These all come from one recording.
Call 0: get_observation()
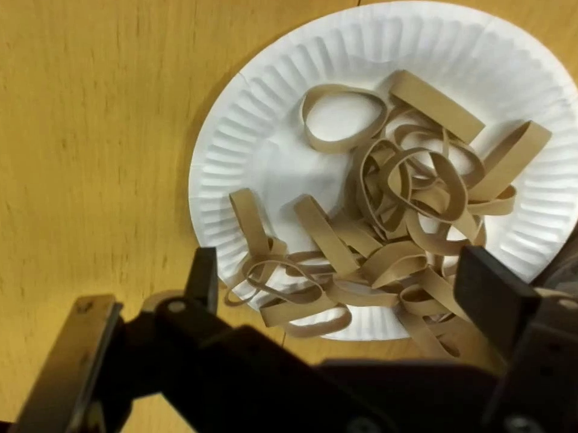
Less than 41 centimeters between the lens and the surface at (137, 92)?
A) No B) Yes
B
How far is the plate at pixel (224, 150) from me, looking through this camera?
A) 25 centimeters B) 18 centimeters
A
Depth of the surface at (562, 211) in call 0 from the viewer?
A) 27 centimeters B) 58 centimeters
A
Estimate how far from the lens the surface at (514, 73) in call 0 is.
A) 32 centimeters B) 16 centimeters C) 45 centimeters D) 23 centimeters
D
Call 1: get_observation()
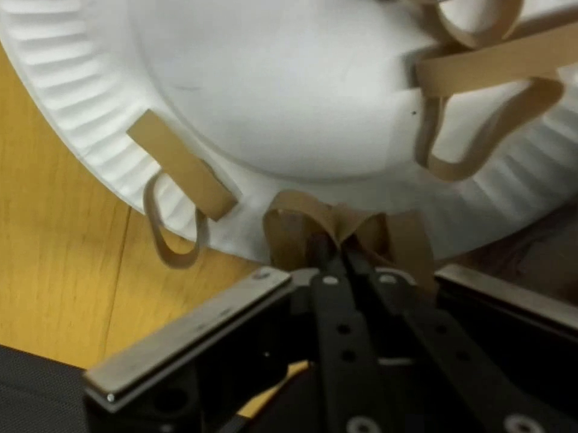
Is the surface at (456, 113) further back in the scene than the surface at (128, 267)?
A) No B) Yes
A
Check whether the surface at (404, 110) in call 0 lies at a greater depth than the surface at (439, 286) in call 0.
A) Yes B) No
B
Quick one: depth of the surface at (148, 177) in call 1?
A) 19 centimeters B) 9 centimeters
A
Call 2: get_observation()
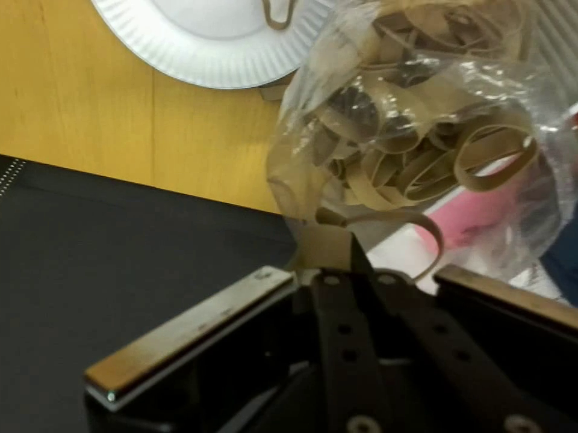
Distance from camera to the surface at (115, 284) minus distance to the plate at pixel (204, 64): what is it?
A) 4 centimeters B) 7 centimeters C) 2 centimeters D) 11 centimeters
D
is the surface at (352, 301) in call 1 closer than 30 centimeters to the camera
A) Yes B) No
A
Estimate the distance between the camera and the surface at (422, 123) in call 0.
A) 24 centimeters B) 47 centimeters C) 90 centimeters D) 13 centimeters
A
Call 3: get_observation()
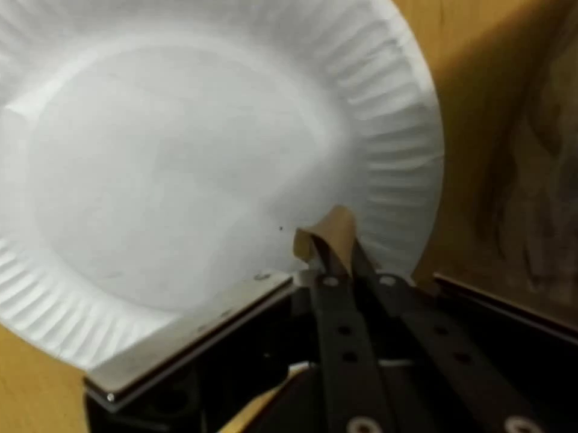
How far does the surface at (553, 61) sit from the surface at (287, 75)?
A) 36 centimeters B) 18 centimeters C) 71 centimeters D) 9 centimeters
D
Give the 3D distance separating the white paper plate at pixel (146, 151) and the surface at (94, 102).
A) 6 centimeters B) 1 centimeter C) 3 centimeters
C
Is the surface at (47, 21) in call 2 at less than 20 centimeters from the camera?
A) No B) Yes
A
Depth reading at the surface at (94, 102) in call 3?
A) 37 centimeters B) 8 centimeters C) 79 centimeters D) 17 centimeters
D
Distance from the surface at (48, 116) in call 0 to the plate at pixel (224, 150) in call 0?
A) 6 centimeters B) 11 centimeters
B
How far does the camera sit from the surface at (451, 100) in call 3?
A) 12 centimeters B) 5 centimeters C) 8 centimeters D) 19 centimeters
D
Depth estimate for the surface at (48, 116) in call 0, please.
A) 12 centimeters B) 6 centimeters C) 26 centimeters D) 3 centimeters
C
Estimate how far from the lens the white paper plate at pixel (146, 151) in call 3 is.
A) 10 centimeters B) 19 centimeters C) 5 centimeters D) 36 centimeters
B
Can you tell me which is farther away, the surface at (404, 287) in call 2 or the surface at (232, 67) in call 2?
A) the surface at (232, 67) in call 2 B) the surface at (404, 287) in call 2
A
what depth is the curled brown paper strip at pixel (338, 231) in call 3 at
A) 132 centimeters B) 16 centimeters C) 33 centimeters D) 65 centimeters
B
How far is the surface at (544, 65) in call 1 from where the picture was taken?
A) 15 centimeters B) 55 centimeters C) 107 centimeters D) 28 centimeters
A
